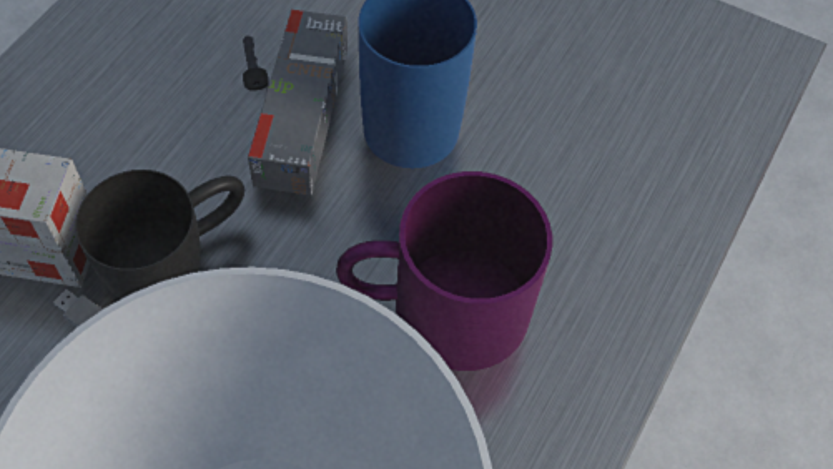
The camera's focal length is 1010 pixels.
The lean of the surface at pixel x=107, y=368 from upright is 18°.
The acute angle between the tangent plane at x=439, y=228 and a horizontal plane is 90°.
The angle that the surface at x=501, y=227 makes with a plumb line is 0°.
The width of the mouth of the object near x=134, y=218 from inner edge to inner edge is 0.069 metres.
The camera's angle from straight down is 30°.
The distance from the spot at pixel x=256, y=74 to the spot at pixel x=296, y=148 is 0.103 metres.
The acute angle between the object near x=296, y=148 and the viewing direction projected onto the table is 5°.
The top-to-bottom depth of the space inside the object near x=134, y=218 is 0.054 metres.
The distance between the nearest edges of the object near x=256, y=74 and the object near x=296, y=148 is 0.010 metres.
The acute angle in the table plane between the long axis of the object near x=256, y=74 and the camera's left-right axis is 77°.
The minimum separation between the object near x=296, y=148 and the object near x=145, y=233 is 0.020 metres.
